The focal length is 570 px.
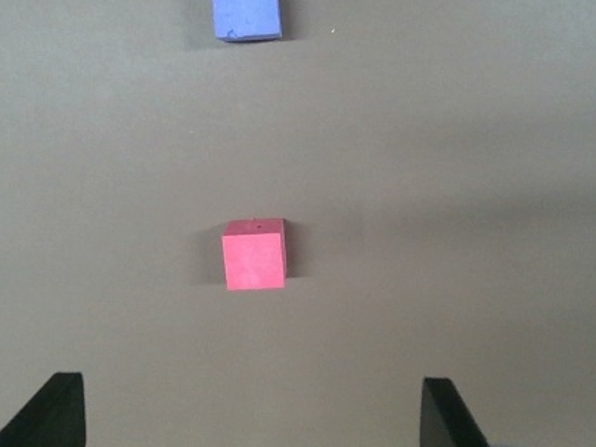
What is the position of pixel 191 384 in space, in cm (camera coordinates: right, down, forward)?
(-12.7, 19.1, 68.8)

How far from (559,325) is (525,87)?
275 mm

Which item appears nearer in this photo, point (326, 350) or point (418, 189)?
point (418, 189)

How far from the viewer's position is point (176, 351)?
67.7 centimetres

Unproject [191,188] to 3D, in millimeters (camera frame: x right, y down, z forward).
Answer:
(-118, -39, 627)

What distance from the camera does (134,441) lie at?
70.8cm

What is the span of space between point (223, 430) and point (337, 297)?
8.60 inches

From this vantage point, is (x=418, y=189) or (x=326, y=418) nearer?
(x=418, y=189)

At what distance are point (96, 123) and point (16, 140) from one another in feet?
0.302

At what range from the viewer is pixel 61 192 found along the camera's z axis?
24.79 inches

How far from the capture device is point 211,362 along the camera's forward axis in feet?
2.231

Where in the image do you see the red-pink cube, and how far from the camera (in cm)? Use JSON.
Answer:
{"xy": [255, 254], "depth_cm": 58.4}

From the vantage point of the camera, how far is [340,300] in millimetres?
659

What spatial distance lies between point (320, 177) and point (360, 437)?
1.056 feet

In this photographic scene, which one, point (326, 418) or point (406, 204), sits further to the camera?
point (326, 418)

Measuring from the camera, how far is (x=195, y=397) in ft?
2.271

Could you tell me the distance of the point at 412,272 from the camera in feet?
2.131

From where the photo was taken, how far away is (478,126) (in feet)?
1.994

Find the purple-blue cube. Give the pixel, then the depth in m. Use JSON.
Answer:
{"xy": [247, 8], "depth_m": 0.525}
